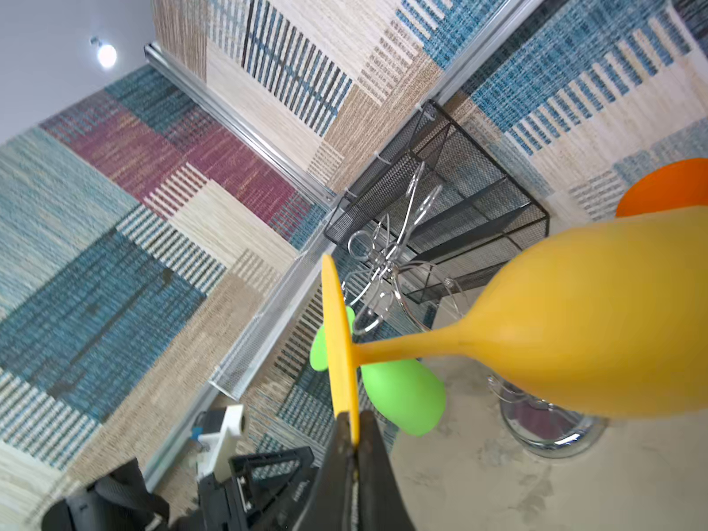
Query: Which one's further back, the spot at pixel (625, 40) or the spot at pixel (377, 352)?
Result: the spot at pixel (625, 40)
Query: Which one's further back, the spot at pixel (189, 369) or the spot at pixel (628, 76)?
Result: the spot at pixel (189, 369)
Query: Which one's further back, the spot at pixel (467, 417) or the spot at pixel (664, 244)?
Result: the spot at pixel (467, 417)
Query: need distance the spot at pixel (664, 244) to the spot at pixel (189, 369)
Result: 673 mm
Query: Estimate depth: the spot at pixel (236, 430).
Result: 346 mm
